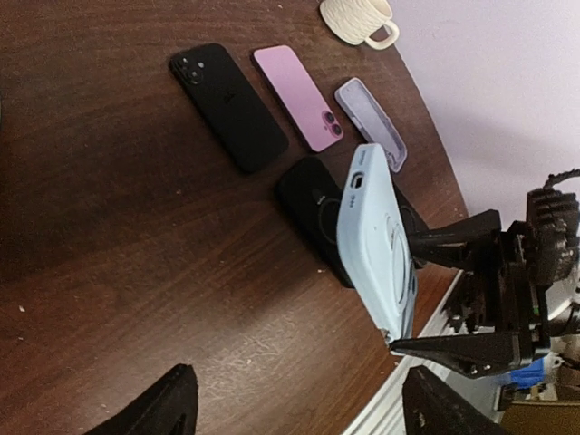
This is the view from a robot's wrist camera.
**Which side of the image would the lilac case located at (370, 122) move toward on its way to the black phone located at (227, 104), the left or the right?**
left

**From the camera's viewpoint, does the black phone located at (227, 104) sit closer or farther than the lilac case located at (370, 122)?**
closer

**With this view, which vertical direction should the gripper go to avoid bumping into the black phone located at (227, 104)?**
down

